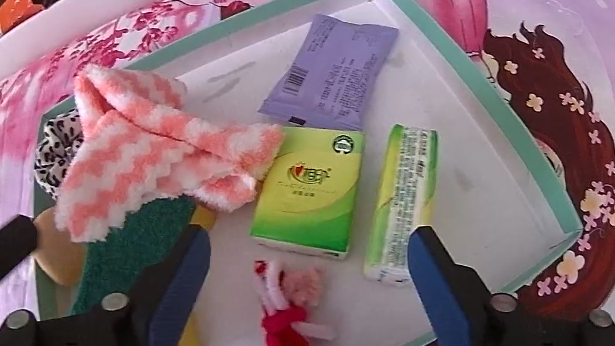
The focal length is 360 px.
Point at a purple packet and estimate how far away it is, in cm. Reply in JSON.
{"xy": [330, 79], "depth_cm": 21.3}
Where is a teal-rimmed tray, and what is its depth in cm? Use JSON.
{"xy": [509, 125], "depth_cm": 17.6}
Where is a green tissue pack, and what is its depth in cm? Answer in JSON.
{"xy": [313, 189], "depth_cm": 17.3}
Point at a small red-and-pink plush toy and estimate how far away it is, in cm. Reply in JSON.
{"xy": [289, 312], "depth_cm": 15.0}
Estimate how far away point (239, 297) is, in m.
0.174
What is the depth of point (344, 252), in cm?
15.9
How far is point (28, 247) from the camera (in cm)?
12.0
